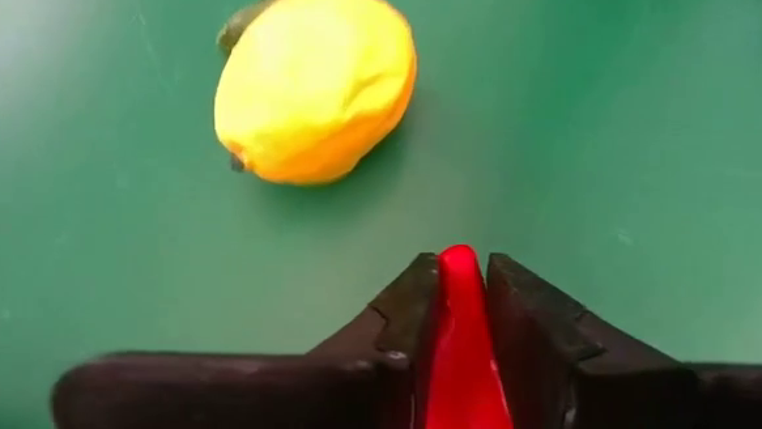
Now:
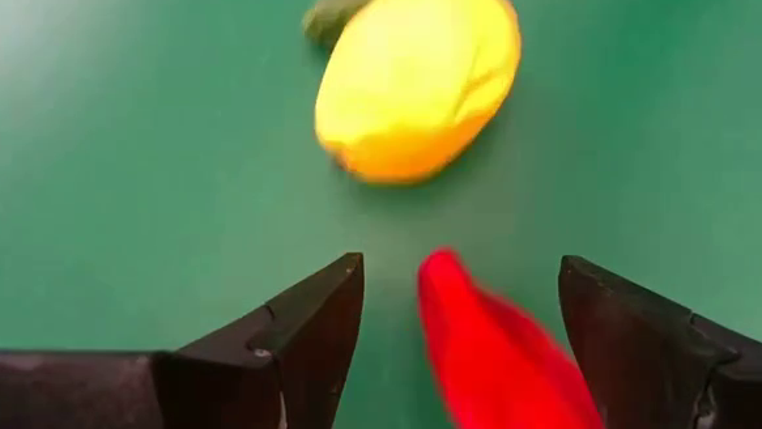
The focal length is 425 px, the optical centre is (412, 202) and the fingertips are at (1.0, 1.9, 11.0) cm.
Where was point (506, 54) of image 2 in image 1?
[397, 58]
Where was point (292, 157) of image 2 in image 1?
[200, 162]
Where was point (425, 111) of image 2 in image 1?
[315, 108]
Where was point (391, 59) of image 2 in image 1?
[283, 59]
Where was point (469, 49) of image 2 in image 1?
[358, 50]
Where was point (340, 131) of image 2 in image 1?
[235, 126]
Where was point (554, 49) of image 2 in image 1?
[458, 68]
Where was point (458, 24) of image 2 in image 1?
[348, 28]
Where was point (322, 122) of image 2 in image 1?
[219, 118]
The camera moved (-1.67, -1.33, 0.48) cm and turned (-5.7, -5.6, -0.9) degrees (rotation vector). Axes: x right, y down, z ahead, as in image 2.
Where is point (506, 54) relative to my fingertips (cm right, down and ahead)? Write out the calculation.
Same point in image 1: (397, 58)
Lens distortion: small
Without the rotation = (397, 58) rotated by (5.7, 5.6, 0.9) degrees = (442, 9)
Parallax in x = 442 - 506 = -64 px
Pixels from centre = 442 - 412 = 30 px
Depth = (focal length * move right - pixels from centre * move ahead) / parallax = (425 * (-1.67) - 30 * 0.48) / (-64) = (-709.75 - 14.4) / (-64) = -724.15 / (-64) = 11.3 cm
Right of the camera = (x - centre x) * depth / focal length = (506 - 412) * 11.3 / 425 = 2.5 cm
Down from the camera = (y - centre y) * depth / focal length = (54 - 202) * 11.3 / 425 = -3.9 cm
Offset = (right, down, depth) - fingertips = (2.5, -3.9, 11.3) - (1.0, 1.9, 11.0) = (1.5, -5.8, 0.3) cm
Between the fingers? no
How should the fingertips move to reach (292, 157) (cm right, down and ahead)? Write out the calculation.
Same point in image 1: (200, 162)
Lens distortion: small
Without the rotation = (200, 162) rotated by (5.7, 5.6, 0.9) degrees = (248, 118)
Parallax in x = 248 - 292 = -44 px
Pixels from centre = 248 - 412 = -164 px
Depth = (focal length * move right - pixels from centre * move ahead) / parallax = (425 * (-1.67) - (-164) * 0.48) / (-44) = (-709.75 - (-78.72)) / (-44) = -631.03 / (-44) = 14.3 cm
Right of the camera = (x - centre x) * depth / focal length = (292 - 412) * 14.3 / 425 = -4.0 cm
Down from the camera = (y - centre y) * depth / focal length = (157 - 202) * 14.3 / 425 = -1.5 cm
Offset = (right, down, depth) - fingertips = (-4.0, -1.5, 14.3) - (1.0, 1.9, 11.0) = (-5.0, -3.4, 3.3) cm
Between the fingers? no
